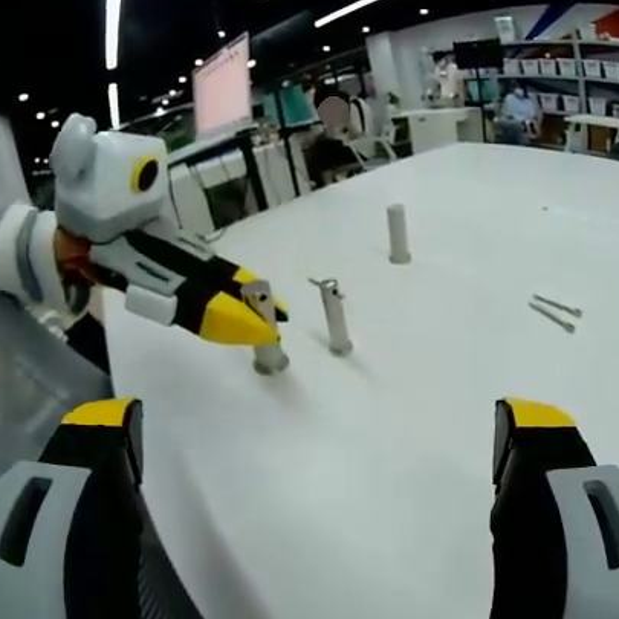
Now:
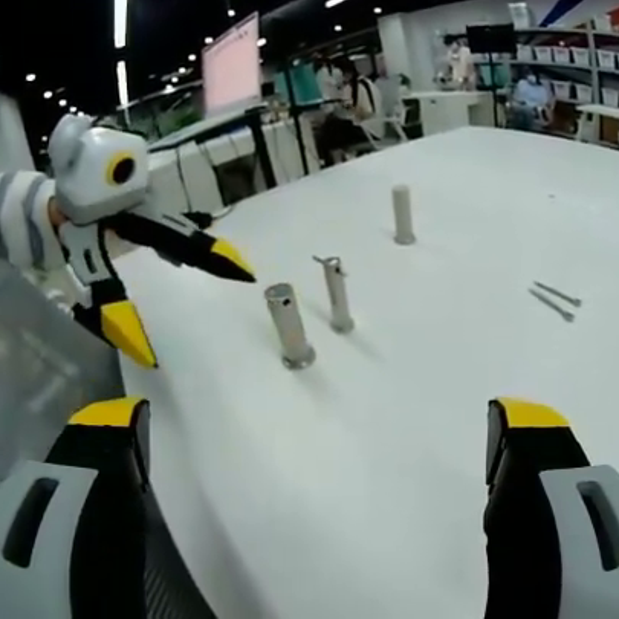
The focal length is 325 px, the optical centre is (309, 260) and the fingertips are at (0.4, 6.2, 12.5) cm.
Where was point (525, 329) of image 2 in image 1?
[526, 342]
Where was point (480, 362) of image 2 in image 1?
[482, 378]
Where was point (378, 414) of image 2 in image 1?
[380, 434]
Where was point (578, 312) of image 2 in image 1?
[578, 323]
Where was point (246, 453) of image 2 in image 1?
[248, 474]
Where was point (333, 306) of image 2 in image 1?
[331, 329]
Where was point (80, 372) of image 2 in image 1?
[72, 395]
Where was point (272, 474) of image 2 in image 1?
[275, 494]
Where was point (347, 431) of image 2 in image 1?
[350, 451]
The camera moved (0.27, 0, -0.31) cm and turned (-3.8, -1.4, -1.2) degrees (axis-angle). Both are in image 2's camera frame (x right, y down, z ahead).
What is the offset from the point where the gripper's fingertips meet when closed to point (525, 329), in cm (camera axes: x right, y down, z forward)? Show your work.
In image 1: (526, 342)
Lens distortion: too large to triangulate
Depth by eye ~ 20.8 cm
Right of the camera ~ 16.8 cm
Down from the camera ~ 5.4 cm
Offset = (right, down, depth) - fingertips = (16.8, 5.4, 20.8) - (0.4, 6.2, 12.5) = (16.4, -0.8, 8.3) cm
Would the fingertips close on that exact spot? no
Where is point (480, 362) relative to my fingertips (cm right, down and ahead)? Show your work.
In image 1: (482, 378)
Lens distortion: too large to triangulate
Depth by eye ~ 19.6 cm
Right of the camera ~ 11.9 cm
Down from the camera ~ 7.1 cm
Offset = (right, down, depth) - fingertips = (11.9, 7.1, 19.6) - (0.4, 6.2, 12.5) = (11.5, 0.9, 7.1) cm
Would the fingertips close on that exact spot? no
